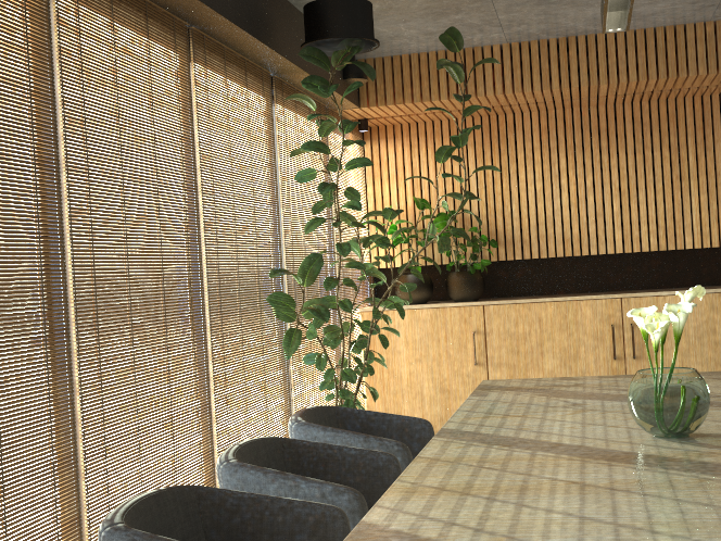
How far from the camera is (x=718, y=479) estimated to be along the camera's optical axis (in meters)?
2.78

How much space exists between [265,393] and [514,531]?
4.17 meters

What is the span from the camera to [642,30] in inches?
314

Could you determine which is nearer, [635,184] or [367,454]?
[367,454]

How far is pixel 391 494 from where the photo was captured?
2874 mm

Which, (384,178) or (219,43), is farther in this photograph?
(384,178)

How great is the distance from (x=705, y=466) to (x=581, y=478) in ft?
1.32

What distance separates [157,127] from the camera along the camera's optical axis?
505 centimetres

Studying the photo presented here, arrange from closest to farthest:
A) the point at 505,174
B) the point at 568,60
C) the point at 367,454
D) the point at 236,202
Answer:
the point at 367,454 < the point at 236,202 < the point at 568,60 < the point at 505,174

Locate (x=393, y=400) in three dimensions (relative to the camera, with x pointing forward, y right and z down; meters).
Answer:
(9.05, 0.31, 1.22)

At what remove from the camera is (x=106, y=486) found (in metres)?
4.31

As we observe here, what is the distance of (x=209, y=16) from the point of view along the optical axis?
17.6 feet

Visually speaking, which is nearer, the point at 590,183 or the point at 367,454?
the point at 367,454

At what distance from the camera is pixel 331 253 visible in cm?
827

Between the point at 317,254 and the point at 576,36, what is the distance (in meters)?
3.26

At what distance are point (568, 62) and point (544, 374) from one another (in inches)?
113

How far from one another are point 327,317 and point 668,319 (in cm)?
309

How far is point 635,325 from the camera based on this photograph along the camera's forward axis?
8530 millimetres

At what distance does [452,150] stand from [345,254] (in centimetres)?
111

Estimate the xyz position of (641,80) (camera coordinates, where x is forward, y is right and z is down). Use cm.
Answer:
(800, 235, -159)

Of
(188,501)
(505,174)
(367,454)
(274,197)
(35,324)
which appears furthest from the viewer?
(505,174)

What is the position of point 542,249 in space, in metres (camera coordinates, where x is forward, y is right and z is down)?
(9.31, 1.77, -0.21)

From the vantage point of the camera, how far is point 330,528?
125 inches
